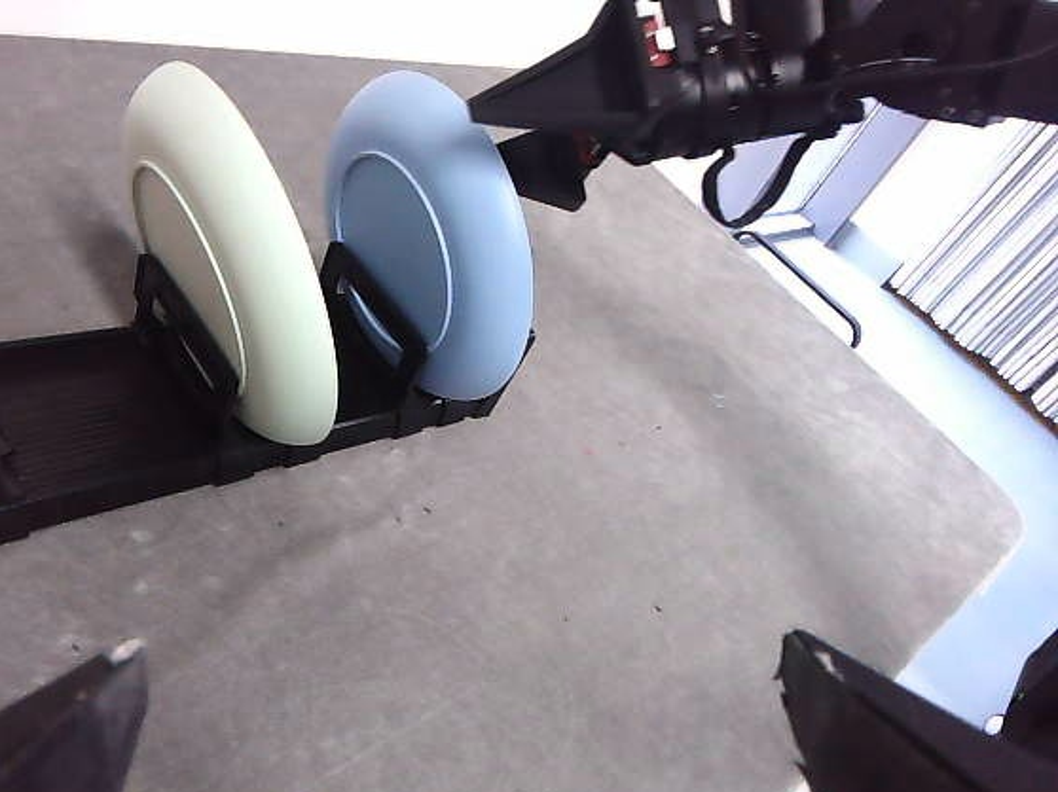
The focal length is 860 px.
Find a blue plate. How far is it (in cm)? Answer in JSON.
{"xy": [419, 190], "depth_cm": 45.6}
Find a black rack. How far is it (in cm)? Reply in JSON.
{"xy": [65, 427], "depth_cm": 46.8}
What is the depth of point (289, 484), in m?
0.510
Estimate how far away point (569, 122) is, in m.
0.389
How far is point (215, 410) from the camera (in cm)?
46.9
